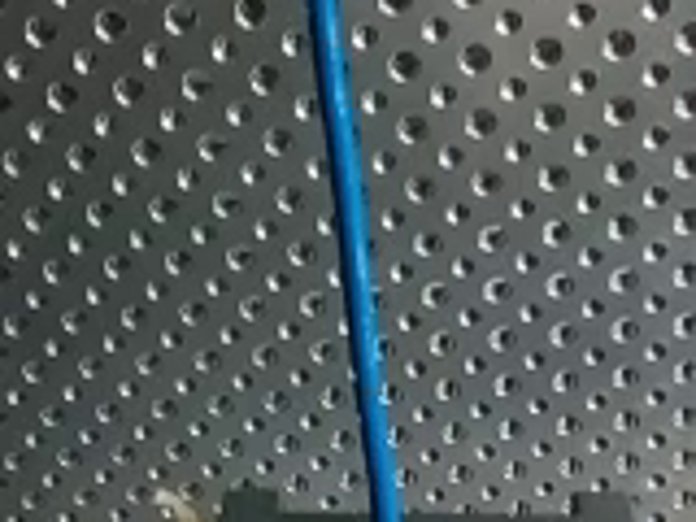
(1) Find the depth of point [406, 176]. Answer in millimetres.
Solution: About 397 mm.
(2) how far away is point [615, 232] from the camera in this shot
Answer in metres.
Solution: About 0.406 m.
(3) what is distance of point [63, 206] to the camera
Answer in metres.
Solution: About 0.412 m.
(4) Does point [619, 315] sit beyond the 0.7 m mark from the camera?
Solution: No.
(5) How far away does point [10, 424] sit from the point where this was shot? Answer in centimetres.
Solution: About 46.7 cm.
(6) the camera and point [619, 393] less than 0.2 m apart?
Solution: No.
